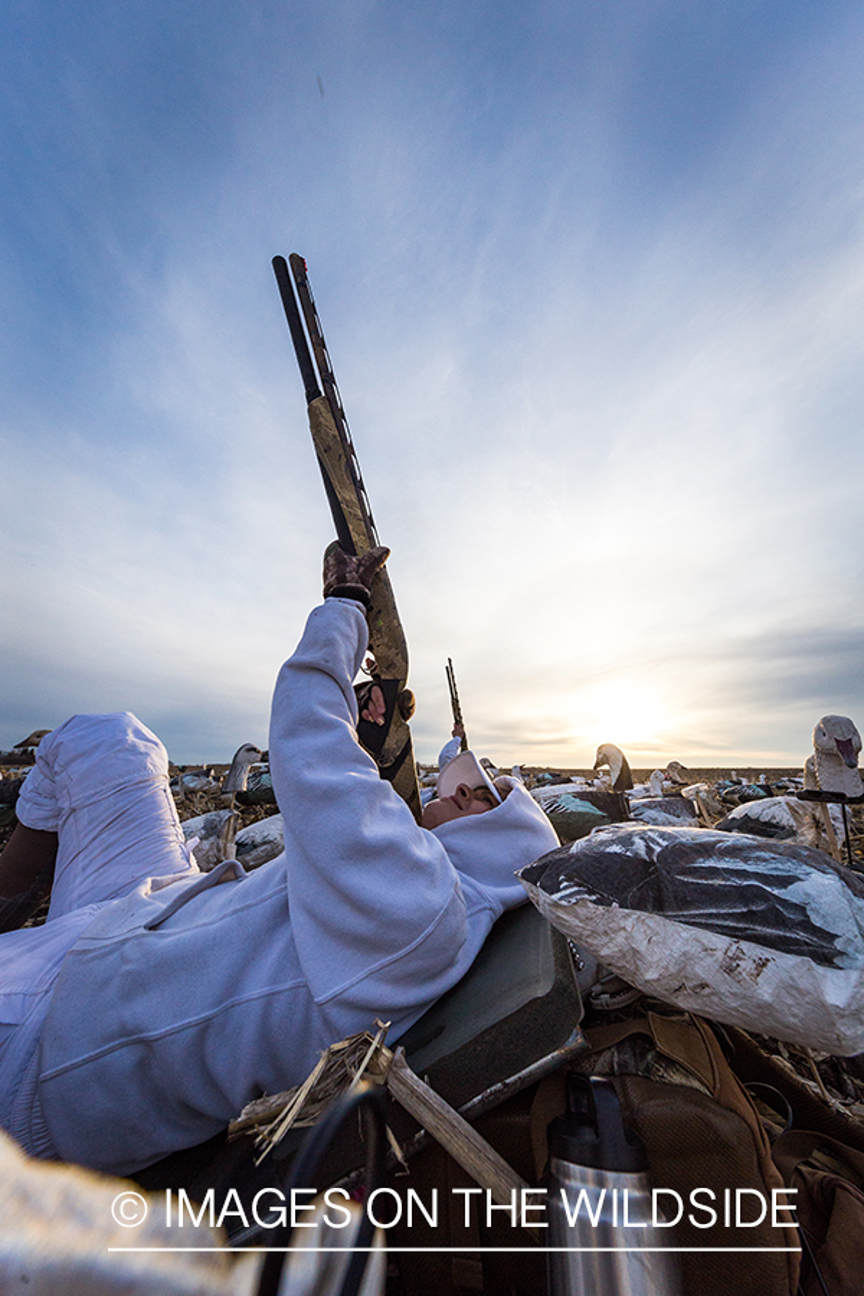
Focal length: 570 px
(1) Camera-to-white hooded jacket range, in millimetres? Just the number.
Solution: 748
